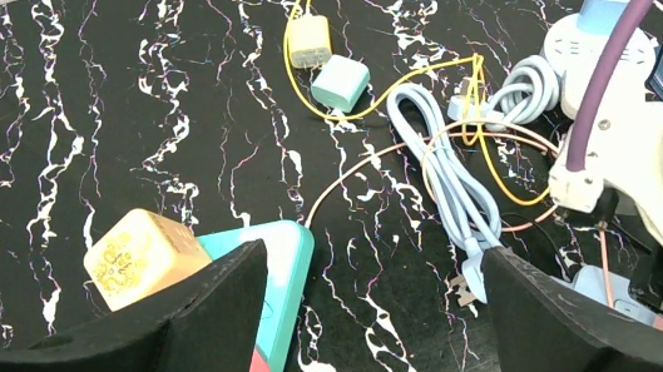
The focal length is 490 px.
<question>Judging sizes from this photo as if everything were the same distance away, would you underestimate or overestimate the size of the tan cube at (138,258) relative to the yellow charger cube at (310,44)? Answer in JSON.</question>
<answer>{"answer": "overestimate"}</answer>
<question>If I crop a thin strip at a time from the left side, which of the tan cube at (138,258) or the mint charger cube at (342,84) stays in the picture longer? Answer in JSON.</question>
<answer>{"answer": "the mint charger cube"}</answer>
<question>After turning the printed photo 360 degrees, which side of the yellow charger cube at (310,44) is the tan cube at (138,258) on, right or left? Answer in JSON.</question>
<answer>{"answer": "left"}</answer>
